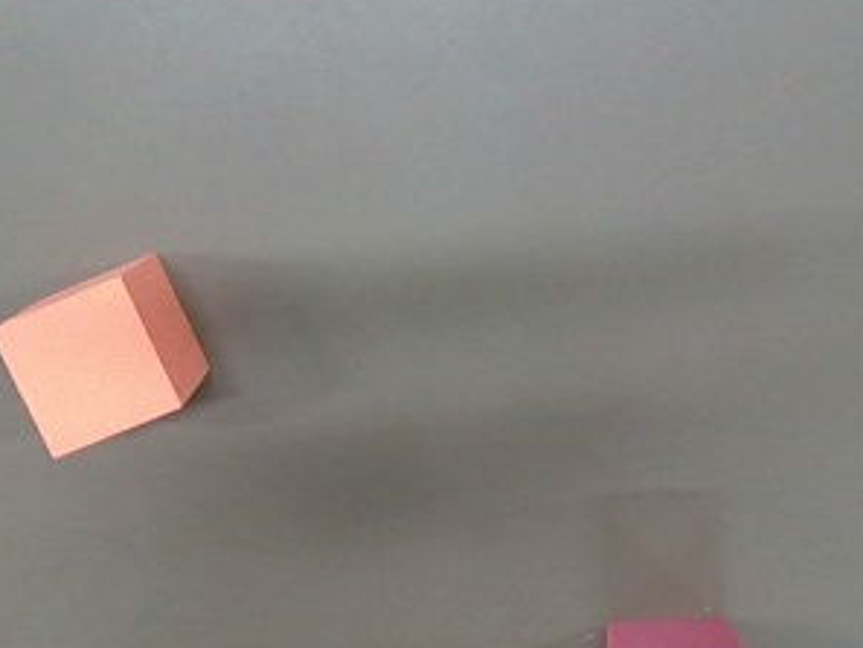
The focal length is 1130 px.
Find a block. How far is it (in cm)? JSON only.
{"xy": [106, 358], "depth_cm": 45.4}
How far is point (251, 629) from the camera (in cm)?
54.5
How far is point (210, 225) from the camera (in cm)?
50.7
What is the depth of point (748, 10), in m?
0.49
